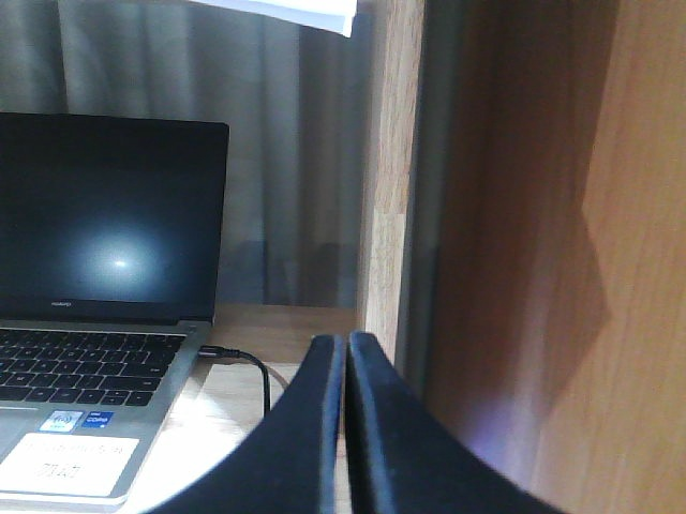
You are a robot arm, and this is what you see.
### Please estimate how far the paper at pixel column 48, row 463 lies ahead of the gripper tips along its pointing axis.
17.5 cm

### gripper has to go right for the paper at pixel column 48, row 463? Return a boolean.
False

